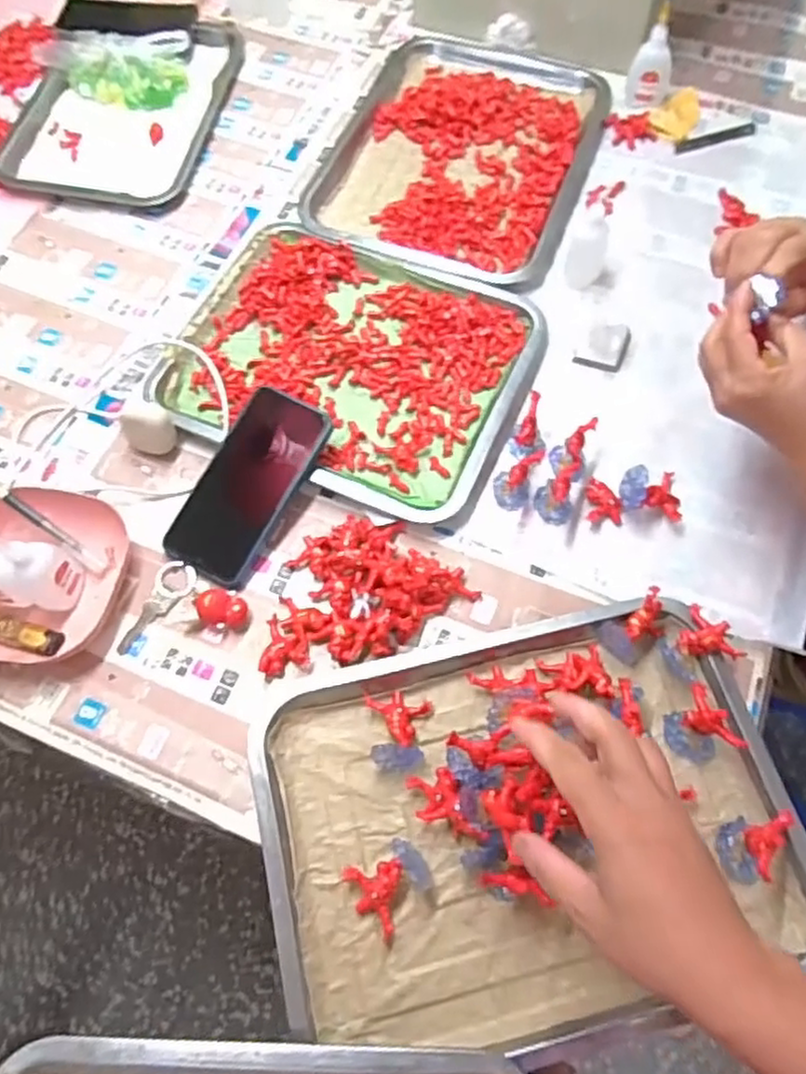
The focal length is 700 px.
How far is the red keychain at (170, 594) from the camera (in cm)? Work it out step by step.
Edges: (119, 643), (250, 618)
Physical span ≈ 10.4 cm
Span in pixels = √((250 - 119)² + (643 - 618)²) = 133 px
Depth = focal length × physical span / span in pixels = 700 × 10.4 / 133 = 54.7 cm
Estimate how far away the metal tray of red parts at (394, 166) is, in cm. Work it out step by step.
Edges: (344, 126), (579, 196)
Physical span ≈ 26.3 cm
Span in pixels = √((579 - 344)² + (196 - 126)²) = 245 px
Depth = focal length × physical span / span in pixels = 700 × 26.3 / 245 = 75.1 cm
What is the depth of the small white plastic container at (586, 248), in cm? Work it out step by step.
Edges: (592, 216), (580, 290)
Physical span ≈ 7.1 cm
Span in pixels = √((592 - 580)² + (290 - 216)²) = 75 px
Depth = focal length × physical span / span in pixels = 700 × 7.1 / 75 = 66.3 cm
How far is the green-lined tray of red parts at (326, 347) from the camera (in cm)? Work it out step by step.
Edges: (188, 321), (498, 451)
Physical span ≈ 30.5 cm
Span in pixels = √((498 - 188)² + (451 - 321)²) = 336 px
Depth = focal length × physical span / span in pixels = 700 × 30.5 / 336 = 63.5 cm
